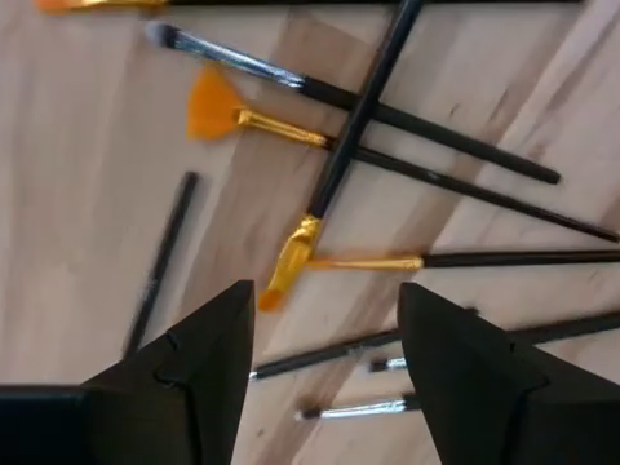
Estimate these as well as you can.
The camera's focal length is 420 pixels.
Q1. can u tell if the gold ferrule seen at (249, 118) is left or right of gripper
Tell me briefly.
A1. Should be left.

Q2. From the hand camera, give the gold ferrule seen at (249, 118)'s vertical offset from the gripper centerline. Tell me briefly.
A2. 4.4cm up relative to the gripper axis.

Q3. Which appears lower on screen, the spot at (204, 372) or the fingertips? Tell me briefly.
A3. In the image, the spot at (204, 372) appears lower than the fingertips.

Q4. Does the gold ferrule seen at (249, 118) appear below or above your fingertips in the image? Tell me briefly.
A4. The gold ferrule seen at (249, 118) appears above the fingertips in the image.

